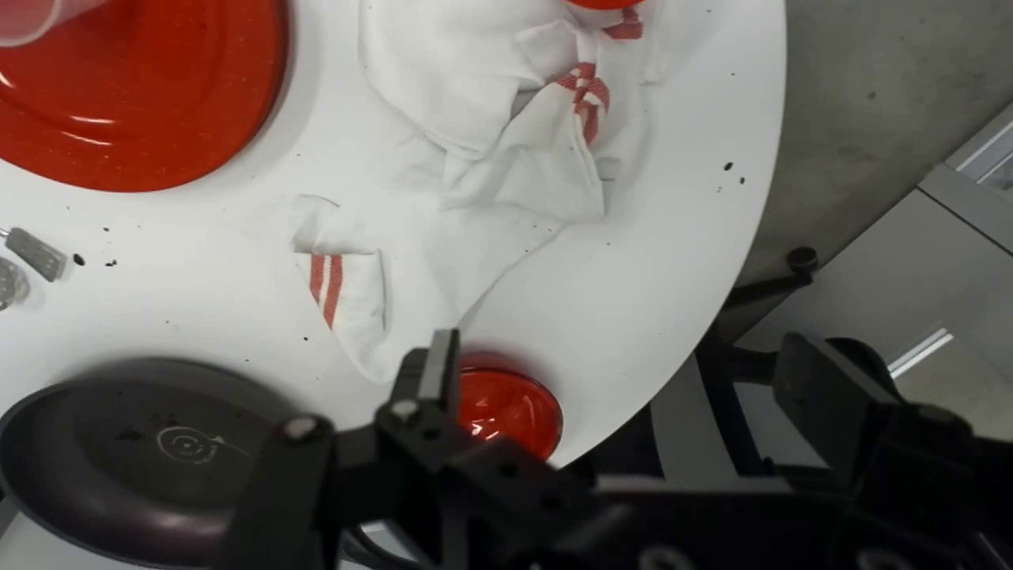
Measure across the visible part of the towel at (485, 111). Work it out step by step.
Real size: about 17.7 cm
Endpoints: (400, 111), (644, 111)
Apparent size = 644 - 400 = 244 px
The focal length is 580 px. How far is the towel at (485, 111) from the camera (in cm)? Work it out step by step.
Distance = focal length * real size / apparent size = 580 * 17.7 / 244 = 42.1 cm
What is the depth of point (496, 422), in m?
0.583
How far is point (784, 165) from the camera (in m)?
1.286
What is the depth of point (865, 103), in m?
1.213
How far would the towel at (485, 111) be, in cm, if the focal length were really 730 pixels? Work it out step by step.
Distance = focal length * real size / apparent size = 730 * 17.7 / 244 = 53.0 cm
